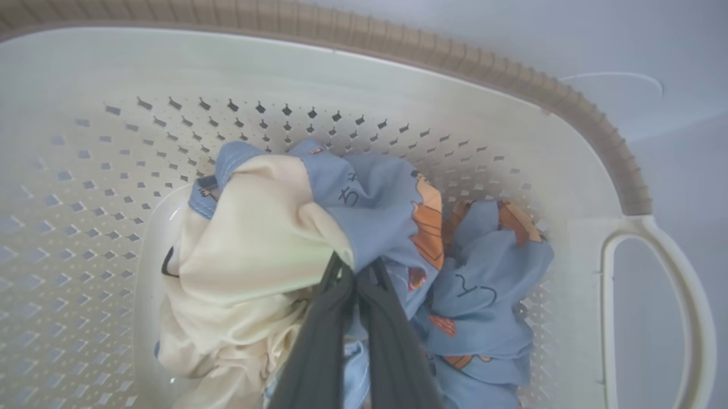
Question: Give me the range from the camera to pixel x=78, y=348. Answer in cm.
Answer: ~17.9 centimetres

